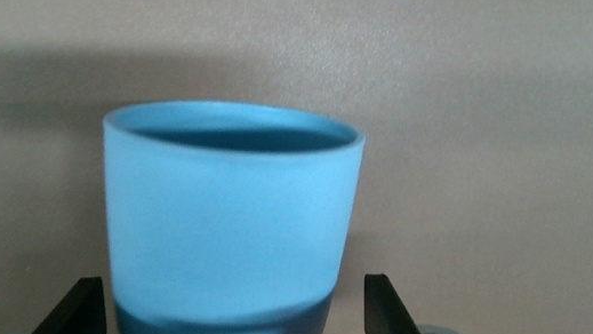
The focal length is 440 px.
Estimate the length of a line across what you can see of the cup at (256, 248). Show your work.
True size ≈ 7.1 cm
Opposite edges: (110, 248), (343, 248)
Size in pixels = 343 − 110 = 233 px
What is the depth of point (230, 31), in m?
0.168
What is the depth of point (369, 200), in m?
0.181
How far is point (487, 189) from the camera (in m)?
0.187
